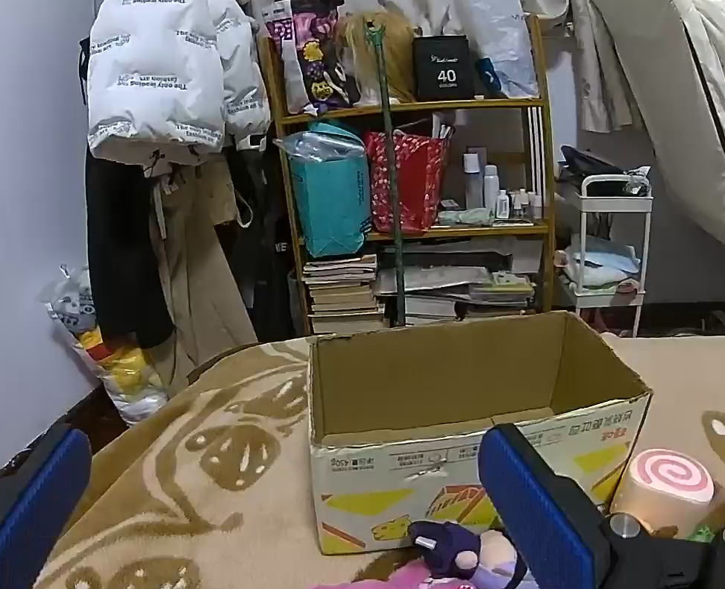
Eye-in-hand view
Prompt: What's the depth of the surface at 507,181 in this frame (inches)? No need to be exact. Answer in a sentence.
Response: The camera is separated from the surface at 507,181 by 51 inches.

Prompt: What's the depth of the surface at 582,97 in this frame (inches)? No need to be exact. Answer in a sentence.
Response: The camera is separated from the surface at 582,97 by 45 inches.

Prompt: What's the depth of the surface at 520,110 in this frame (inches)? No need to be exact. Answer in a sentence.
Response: The camera is separated from the surface at 520,110 by 49 inches.

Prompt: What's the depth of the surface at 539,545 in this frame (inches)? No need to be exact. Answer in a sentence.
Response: The camera is separated from the surface at 539,545 by 3 inches.

